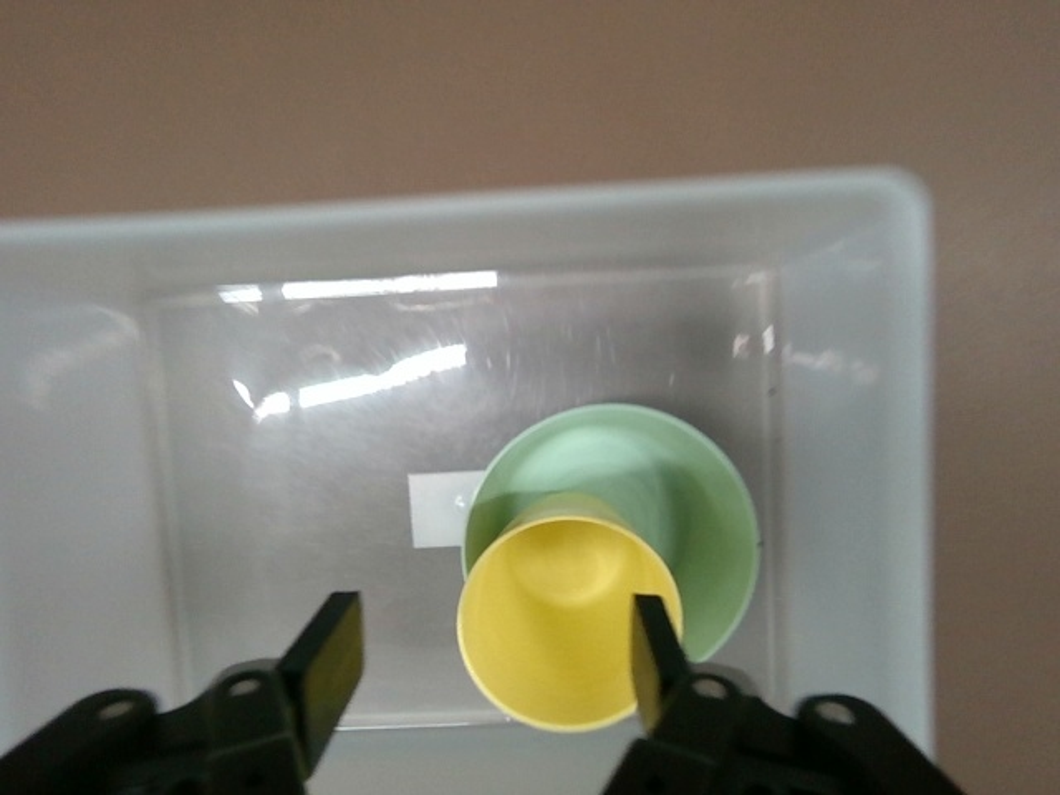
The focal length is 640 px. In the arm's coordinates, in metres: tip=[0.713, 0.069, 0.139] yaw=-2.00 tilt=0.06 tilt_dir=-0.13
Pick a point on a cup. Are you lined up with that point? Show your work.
Cup: pixel (547, 600)
Where the gripper would land: (518, 527)
Offset right in the picture ≈ 0.013 m
Offset up in the picture ≈ -0.034 m
Picture right, in the arm's axes = (cos(yaw), sin(yaw)) = (cos(-2.00), sin(-2.00)) = (-0.416, -0.909)
Picture up, in the arm's axes = (-sin(yaw), cos(yaw)) = (0.909, -0.416)
Move = offset right × picture right + offset up × picture up = 0.013 × (-0.416, -0.909) + (-0.034) × (0.909, -0.416) = (-0.036, 0.002) m
Target = tip + move = (0.713, 0.069) + (-0.036, 0.002) = (0.677, 0.071) m
Length of the move = √((-0.036)² + 0.002²) = 0.036 m
Lined up (within 0.02 m)? 0.036 ≥ 0.02, so no
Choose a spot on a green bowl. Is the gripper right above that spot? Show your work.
Green bowl: pixel (674, 489)
Where the gripper would land: (518, 527)
Offset right in the picture ≈ 0.072 m
Offset up in the picture ≈ 0.018 m
Picture right, in the arm's axes = (cos(yaw), sin(yaw)) = (cos(-2.00), sin(-2.00)) = (-0.416, -0.909)
Picture up, in the arm's axes = (-sin(yaw), cos(yaw)) = (0.909, -0.416)
Move = offset right × picture right + offset up × picture up = 0.072 × (-0.416, -0.909) + 0.018 × (0.909, -0.416) = (-0.014, -0.073) m
Target = tip + move = (0.713, 0.069) + (-0.014, -0.073) = (0.699, -0.004) m
Length of the move = √((-0.014)² + (-0.073)²) = 0.074 m
Lined up (within 0.02 m)? 0.074 ≥ 0.02, so no
